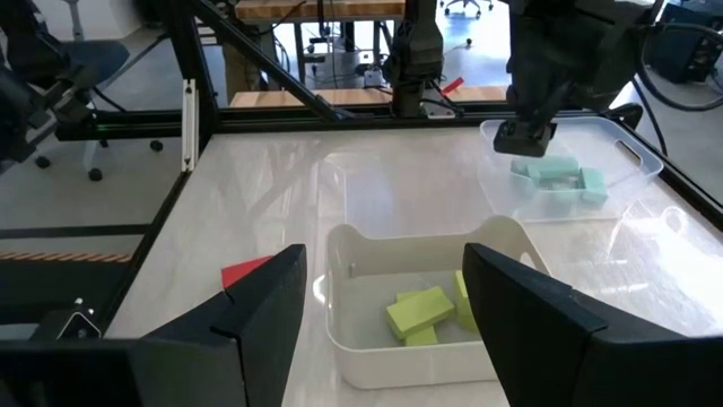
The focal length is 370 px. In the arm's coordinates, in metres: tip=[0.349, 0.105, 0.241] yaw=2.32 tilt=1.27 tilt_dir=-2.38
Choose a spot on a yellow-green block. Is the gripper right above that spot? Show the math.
Yellow-green block: pixel (425, 309)
Spot straight below the gripper: below the picture
Offset right in the picture ≈ 0.042 m
Offset up in the picture ≈ 0.135 m
Picture right, in the arm's axes = (cos(yaw), sin(yaw)) = (cos(2.32), sin(2.32)) = (-0.681, 0.732)
Picture up, in the arm's axes = (-sin(yaw), cos(yaw)) = (-0.732, -0.681)
Move = offset right × picture right + offset up × picture up = 0.042 × (-0.681, 0.732) + 0.135 × (-0.732, -0.681) = (-0.127, -0.061) m
New position = tip + move = (0.349, 0.105) + (-0.127, -0.061) = (0.222, 0.044) m
Distance to move = √((-0.127)² + (-0.061)²) = 0.141 m
Lined up (within 0.02 m)? 0.141 ≥ 0.02, so no
